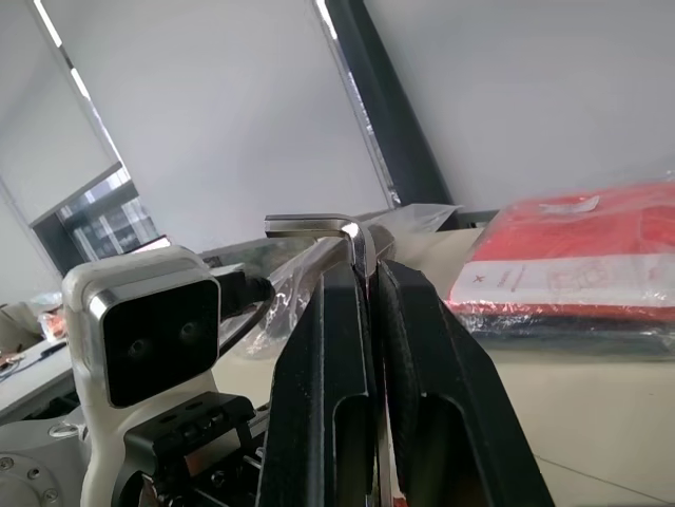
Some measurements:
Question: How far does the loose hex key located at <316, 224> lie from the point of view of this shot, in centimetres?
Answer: Roughly 10.4 centimetres

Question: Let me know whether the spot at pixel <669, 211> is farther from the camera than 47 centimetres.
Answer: No

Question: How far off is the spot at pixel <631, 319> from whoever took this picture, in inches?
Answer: Roughly 11.4 inches

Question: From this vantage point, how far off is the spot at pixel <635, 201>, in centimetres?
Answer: Roughly 38.6 centimetres

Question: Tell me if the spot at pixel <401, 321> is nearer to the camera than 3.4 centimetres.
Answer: No

